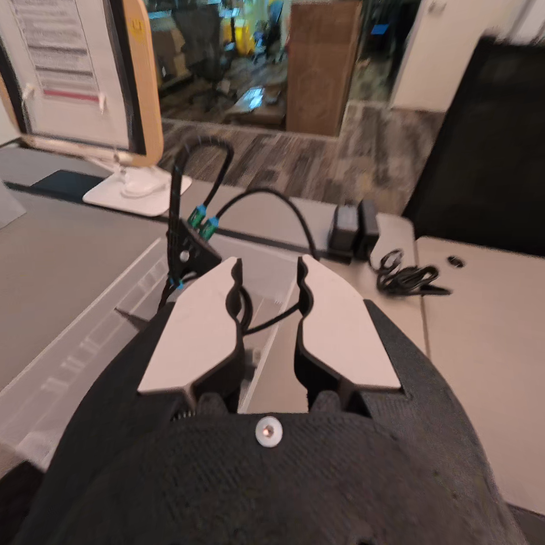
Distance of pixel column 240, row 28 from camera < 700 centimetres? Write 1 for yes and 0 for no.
1
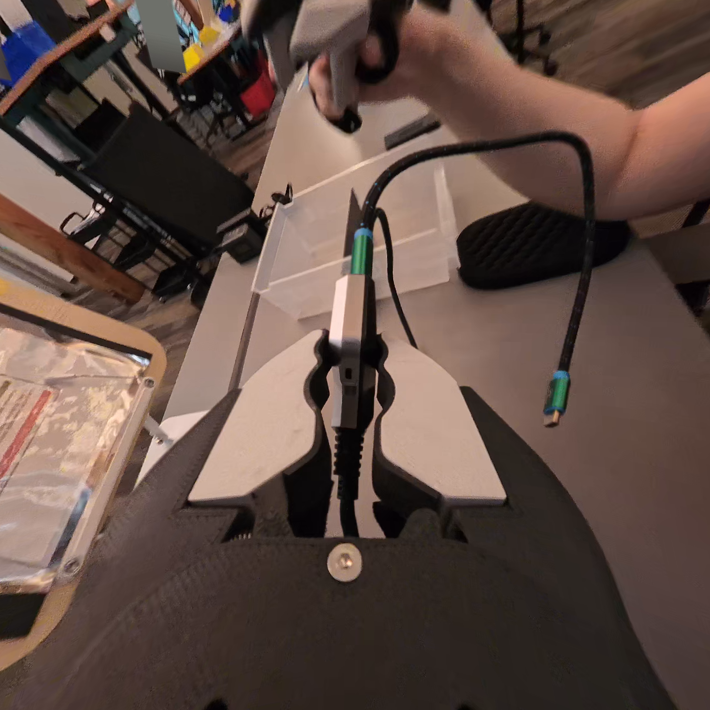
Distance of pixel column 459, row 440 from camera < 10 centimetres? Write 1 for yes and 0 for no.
1
